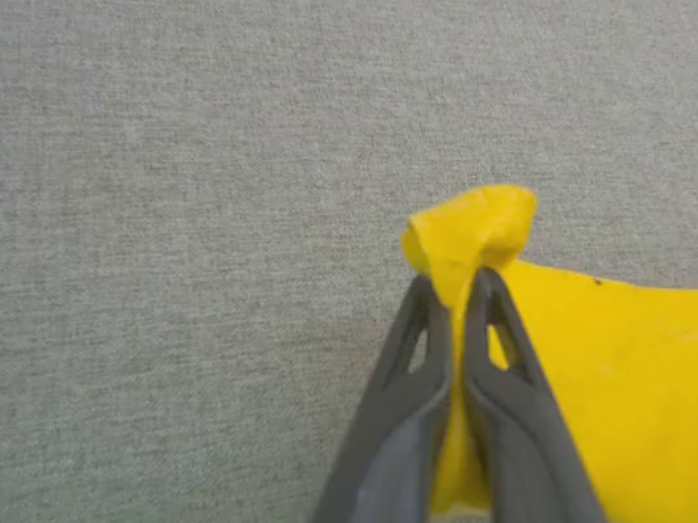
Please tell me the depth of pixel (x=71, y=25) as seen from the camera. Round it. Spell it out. Eighteen centimetres
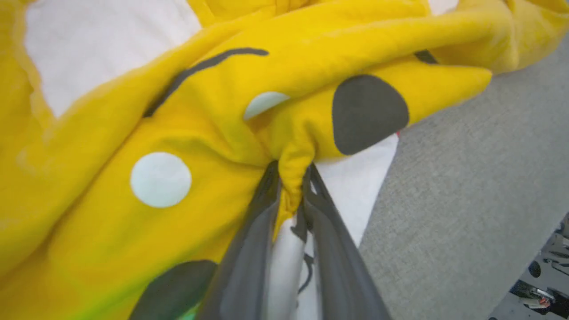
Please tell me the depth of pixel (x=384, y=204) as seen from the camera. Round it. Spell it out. Ten centimetres
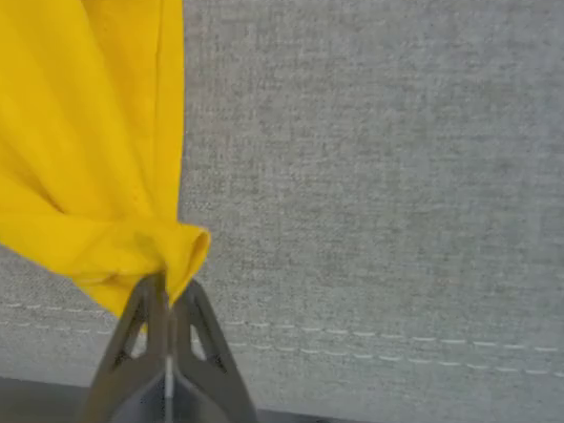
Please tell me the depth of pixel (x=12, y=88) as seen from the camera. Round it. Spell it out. Eleven centimetres
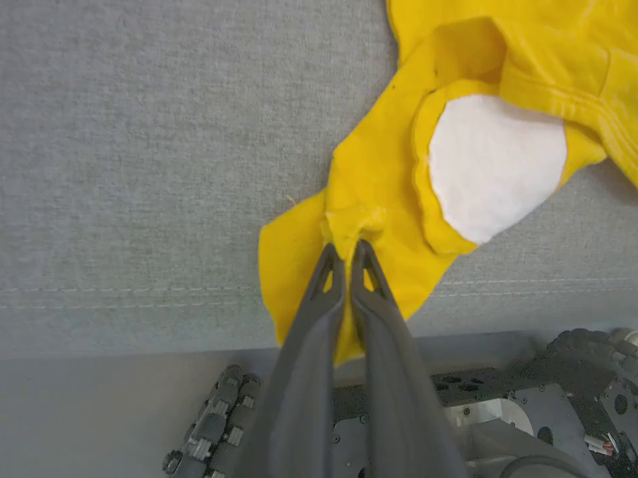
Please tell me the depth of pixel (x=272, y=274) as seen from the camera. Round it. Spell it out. Twelve centimetres
